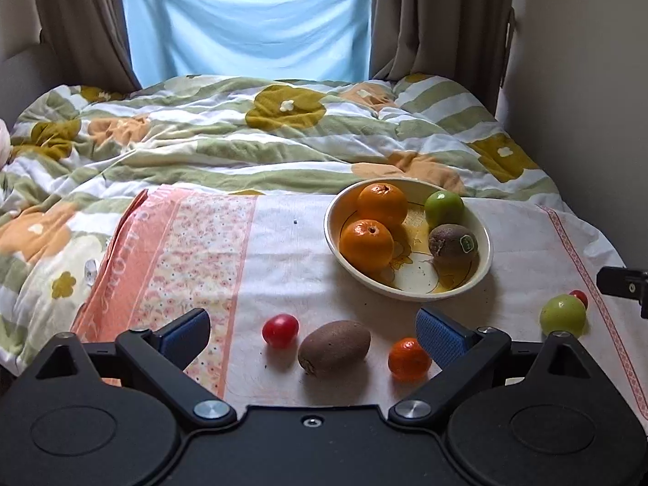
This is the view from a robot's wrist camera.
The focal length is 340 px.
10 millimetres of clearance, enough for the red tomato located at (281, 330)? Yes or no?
no
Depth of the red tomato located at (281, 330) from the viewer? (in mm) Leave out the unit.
294
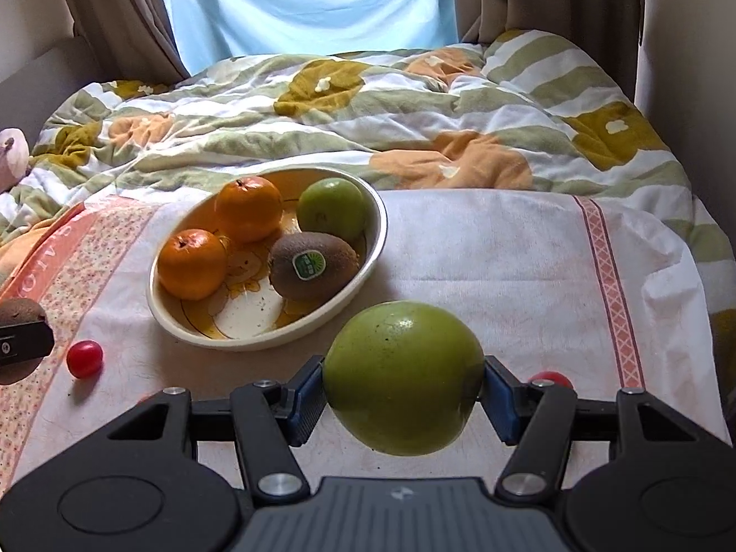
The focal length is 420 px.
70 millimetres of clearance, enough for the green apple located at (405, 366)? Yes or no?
yes
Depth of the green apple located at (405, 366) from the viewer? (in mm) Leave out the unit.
110
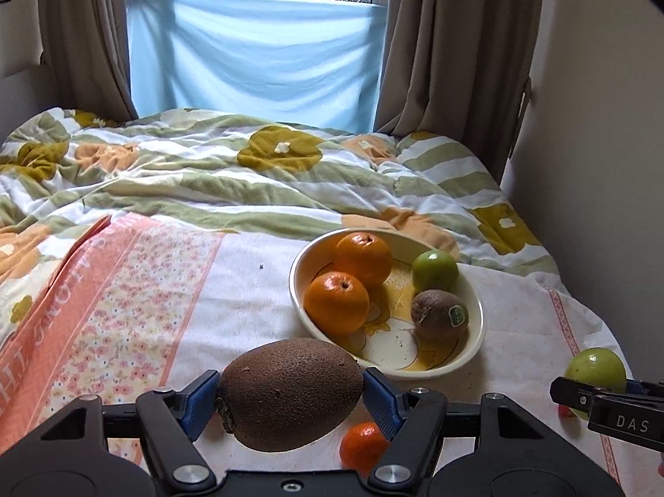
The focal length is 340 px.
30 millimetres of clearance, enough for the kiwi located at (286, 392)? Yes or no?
no
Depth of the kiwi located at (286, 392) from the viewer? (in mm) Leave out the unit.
121
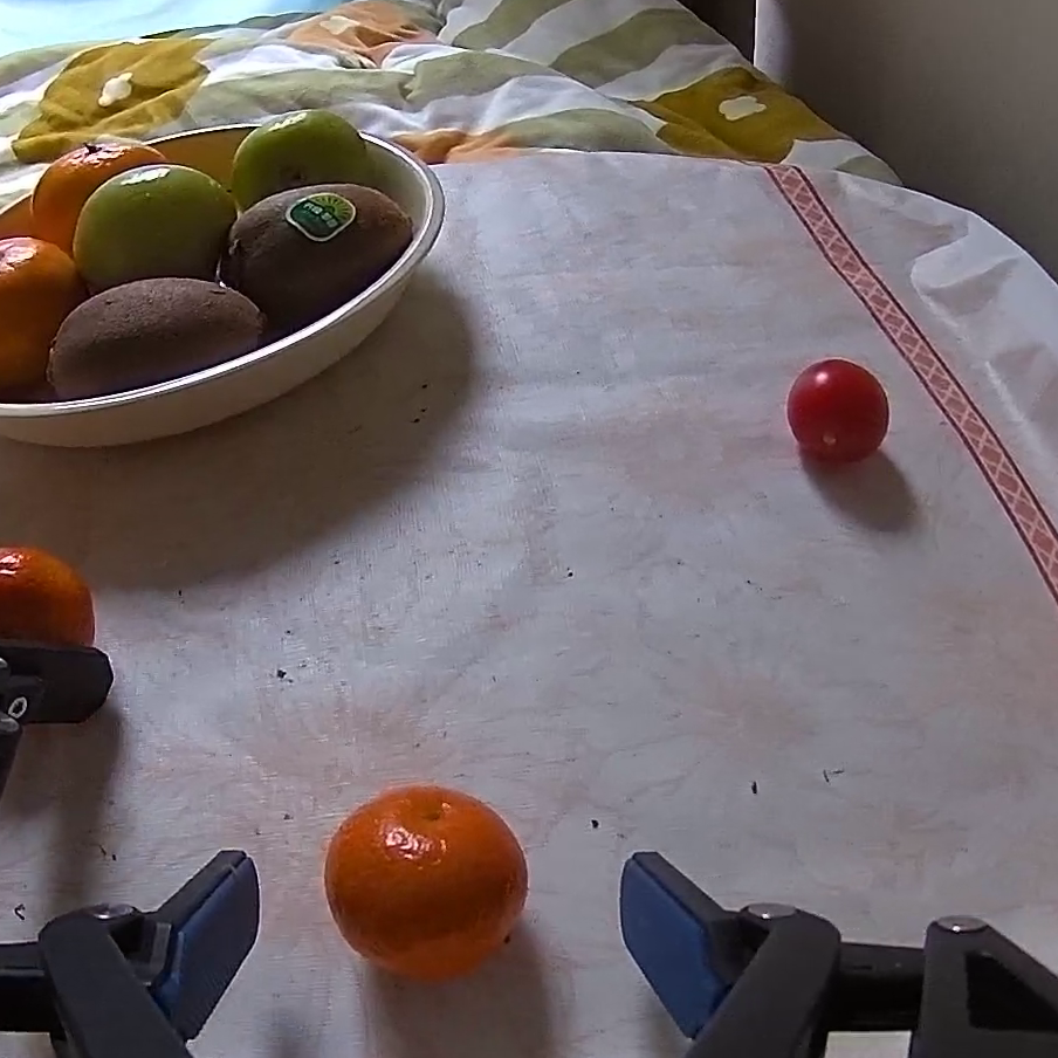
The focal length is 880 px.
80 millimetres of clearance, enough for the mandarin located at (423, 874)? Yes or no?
yes
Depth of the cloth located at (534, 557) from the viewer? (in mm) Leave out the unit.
224
